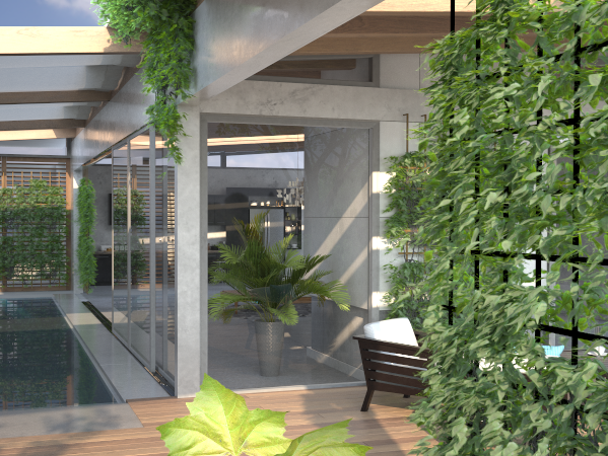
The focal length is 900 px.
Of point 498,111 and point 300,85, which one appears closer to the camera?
point 498,111

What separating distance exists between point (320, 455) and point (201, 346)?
7.62 m

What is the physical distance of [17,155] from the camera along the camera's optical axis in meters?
20.7

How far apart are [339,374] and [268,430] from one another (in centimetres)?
799

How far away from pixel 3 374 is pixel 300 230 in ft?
13.0

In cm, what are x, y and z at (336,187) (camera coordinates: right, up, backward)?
(32, 40, -888)

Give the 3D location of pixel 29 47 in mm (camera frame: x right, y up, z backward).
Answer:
(-2746, 1817, -9153)

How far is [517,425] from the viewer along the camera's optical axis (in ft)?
9.72

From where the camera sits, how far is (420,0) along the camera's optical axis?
6634mm

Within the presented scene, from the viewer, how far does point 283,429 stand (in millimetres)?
1036

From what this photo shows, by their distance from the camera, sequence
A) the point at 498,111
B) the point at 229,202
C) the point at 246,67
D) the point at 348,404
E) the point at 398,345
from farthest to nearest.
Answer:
the point at 229,202
the point at 348,404
the point at 398,345
the point at 246,67
the point at 498,111

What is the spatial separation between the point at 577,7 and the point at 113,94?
36.9 feet

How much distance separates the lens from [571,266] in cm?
279

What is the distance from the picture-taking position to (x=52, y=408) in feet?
26.1

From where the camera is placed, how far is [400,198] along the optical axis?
8.87 metres

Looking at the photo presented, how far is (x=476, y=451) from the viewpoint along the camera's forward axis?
3.15 metres

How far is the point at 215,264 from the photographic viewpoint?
851cm

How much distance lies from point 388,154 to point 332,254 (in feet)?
3.82

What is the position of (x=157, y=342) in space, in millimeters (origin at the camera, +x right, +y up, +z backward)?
(-1611, -1262, -9988)

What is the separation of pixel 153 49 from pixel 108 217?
15074 millimetres

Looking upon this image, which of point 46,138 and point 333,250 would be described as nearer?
point 333,250

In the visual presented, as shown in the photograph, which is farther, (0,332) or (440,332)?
(0,332)

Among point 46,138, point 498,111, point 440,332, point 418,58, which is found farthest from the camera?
point 46,138
